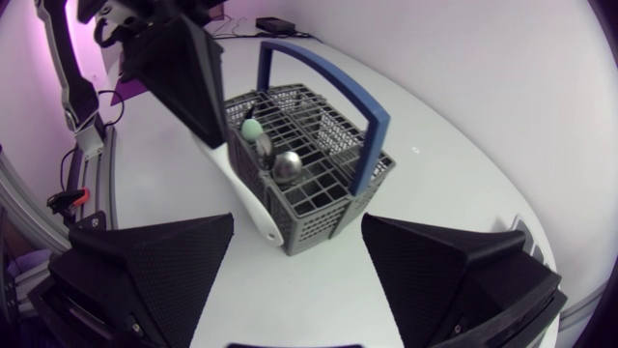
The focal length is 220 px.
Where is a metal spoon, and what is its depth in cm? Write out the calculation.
Location: (288, 163)
Edge pixels: (287, 152), (287, 183)
Size in pixels = 183 − 152 = 31 px
Physical size ≈ 3.0 cm
Depth = focal length × physical size / size in pixels = 220 × 3.0 / 31 = 21.3 cm
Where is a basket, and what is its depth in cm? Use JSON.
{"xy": [314, 204], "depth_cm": 21.8}
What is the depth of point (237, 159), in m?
0.346
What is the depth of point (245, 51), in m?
0.779
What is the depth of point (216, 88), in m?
0.131
